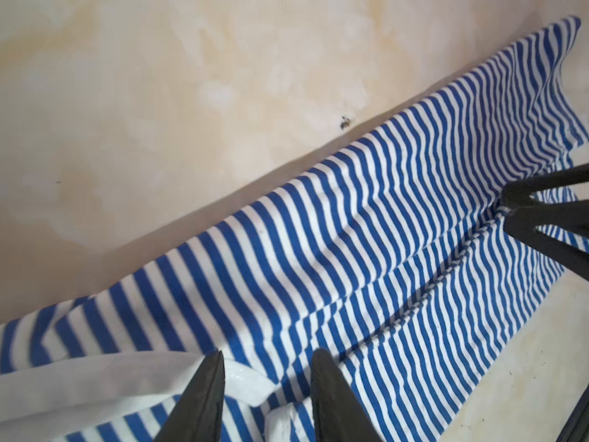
Input: please estimate depth for the surface at [150, 14]
(Unit: centimetres) No need to be exact.
Output: about 11 cm
Input: please estimate depth for the surface at [8, 381]
(Unit: centimetres) No need to be exact.
Output: about 8 cm
Input: please estimate depth for the surface at [256, 397]
(Unit: centimetres) No need to be exact.
Output: about 14 cm
Input: please estimate depth for the surface at [496, 252]
(Unit: centimetres) No need to be exact.
Output: about 24 cm
Input: please estimate depth for the surface at [192, 357]
(Unit: centimetres) No need to be exact.
Output: about 12 cm
Input: please estimate depth for the surface at [56, 408]
(Unit: centimetres) No need to be exact.
Output: about 9 cm
Input: How far does the surface at [283, 406] lie from the point of view of this shot in centimetres? No need to be exact.
Output: about 15 cm
